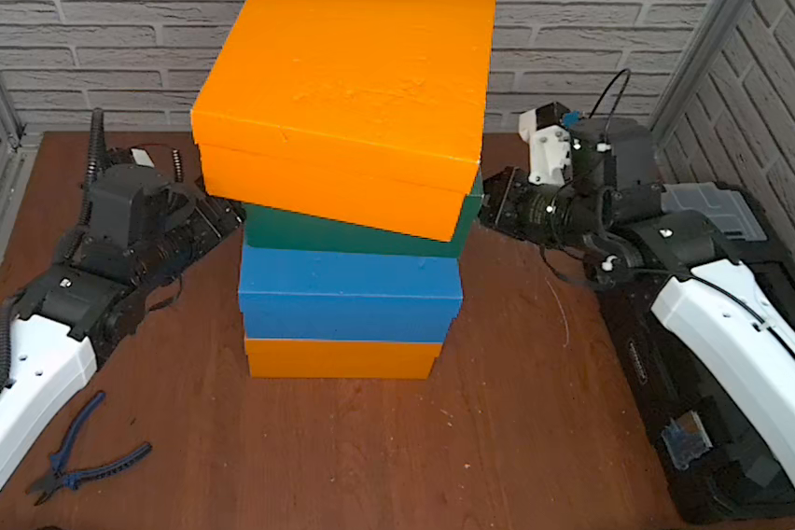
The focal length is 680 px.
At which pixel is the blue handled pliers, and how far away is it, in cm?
(43, 490), 83.1 cm
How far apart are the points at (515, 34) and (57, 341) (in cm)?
90.2
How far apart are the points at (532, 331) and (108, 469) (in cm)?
61.1
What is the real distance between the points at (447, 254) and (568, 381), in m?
0.323
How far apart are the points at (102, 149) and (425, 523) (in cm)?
58.4
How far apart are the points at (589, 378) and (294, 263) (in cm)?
47.7
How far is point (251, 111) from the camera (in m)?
0.584
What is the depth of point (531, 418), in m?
0.899
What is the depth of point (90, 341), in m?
0.523
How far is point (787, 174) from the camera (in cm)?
93.4
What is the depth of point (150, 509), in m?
0.829
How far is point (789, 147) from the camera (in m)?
0.934
